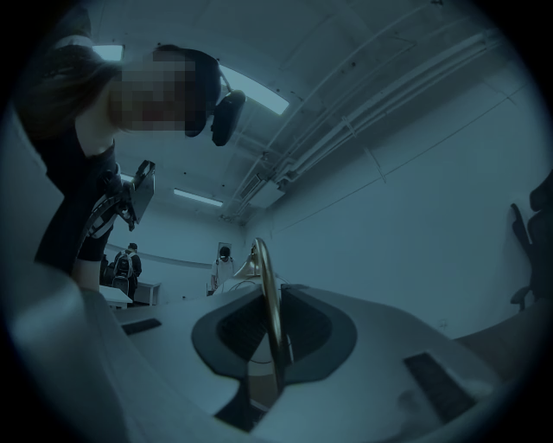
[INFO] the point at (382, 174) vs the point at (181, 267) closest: The point at (382, 174).
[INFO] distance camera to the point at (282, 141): 229 cm.
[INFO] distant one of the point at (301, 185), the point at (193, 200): The point at (193, 200).
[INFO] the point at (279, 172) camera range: 230 cm.
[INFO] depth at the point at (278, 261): 261 cm.
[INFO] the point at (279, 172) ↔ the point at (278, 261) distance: 178 cm.
